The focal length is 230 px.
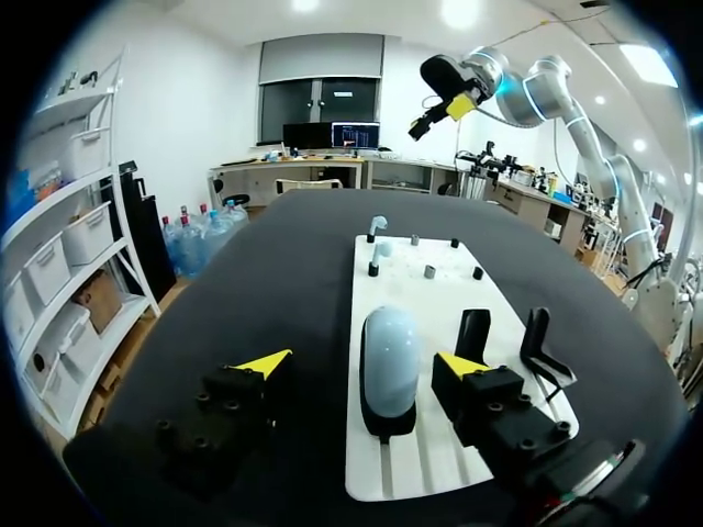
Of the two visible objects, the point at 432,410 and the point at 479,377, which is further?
the point at 432,410

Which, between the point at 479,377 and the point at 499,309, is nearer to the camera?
the point at 479,377

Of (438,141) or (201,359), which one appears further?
(438,141)

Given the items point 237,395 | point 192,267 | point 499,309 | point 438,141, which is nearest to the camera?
point 237,395

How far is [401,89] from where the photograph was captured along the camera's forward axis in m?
2.153

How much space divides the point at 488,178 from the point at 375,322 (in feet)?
7.687

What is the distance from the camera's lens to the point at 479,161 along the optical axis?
1786mm

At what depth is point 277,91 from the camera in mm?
2201

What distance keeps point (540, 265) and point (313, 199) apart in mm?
496

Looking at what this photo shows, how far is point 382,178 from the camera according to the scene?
2613 millimetres

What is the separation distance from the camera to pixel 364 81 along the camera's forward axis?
2185 millimetres

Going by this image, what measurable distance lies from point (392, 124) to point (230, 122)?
200.5cm

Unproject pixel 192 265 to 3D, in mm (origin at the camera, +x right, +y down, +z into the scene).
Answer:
(-1241, -22, 1364)

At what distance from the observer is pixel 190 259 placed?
133.7 centimetres

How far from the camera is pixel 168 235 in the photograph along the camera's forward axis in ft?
4.018

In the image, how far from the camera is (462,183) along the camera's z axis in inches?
89.25

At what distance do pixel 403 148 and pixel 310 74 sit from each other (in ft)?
5.124

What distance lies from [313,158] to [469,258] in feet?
6.898

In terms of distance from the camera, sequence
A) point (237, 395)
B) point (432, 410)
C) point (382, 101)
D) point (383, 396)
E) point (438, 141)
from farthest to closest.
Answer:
point (438, 141) > point (382, 101) > point (432, 410) > point (383, 396) > point (237, 395)

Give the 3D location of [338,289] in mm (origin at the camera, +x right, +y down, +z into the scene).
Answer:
(-23, 21, 227)

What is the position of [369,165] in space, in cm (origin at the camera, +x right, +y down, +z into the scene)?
(7.6, -108.1, 226.4)

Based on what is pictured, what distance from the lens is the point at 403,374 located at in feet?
0.282

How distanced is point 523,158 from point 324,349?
138.48 inches
